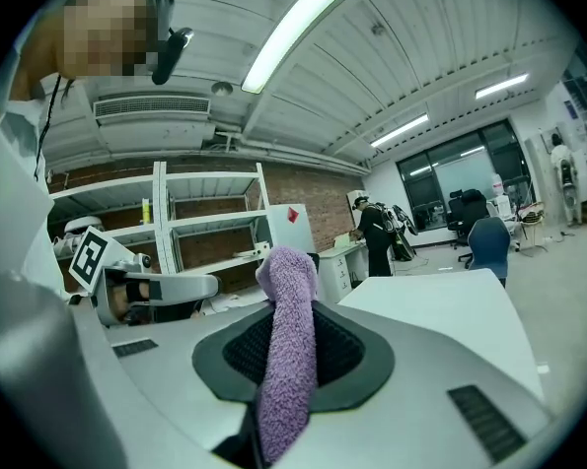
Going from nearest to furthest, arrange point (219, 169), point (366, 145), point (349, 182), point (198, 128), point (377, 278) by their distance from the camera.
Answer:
point (377, 278) < point (198, 128) < point (219, 169) < point (366, 145) < point (349, 182)

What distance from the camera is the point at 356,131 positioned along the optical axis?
2.443 metres

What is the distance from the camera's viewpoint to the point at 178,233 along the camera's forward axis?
1.446 metres

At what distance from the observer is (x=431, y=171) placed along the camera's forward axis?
9.788ft

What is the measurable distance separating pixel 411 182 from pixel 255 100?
4.439 metres

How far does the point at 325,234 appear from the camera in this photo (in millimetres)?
2971

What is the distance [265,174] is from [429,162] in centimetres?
439.6

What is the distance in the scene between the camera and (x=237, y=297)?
1454 mm

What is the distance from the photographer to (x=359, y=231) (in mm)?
2150

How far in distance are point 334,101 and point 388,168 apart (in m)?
3.089

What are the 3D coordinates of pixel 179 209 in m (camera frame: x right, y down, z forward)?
(-1.426, -0.302, 1.581)

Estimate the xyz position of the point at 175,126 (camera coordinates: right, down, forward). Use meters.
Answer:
(-1.344, -1.199, 1.181)

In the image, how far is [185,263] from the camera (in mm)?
1555

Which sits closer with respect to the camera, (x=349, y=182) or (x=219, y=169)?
(x=219, y=169)

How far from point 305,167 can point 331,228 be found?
1.415 metres

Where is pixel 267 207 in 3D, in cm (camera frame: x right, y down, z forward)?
(-27.1, -28.5, 154.0)

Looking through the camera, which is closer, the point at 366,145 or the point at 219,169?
the point at 219,169

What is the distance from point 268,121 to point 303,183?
4.287ft

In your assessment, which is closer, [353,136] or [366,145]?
[353,136]

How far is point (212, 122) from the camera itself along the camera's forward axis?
1.485 meters

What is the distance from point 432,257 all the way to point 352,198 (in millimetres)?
2323

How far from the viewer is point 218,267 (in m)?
1.203

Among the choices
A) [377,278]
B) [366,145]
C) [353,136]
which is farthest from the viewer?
[366,145]
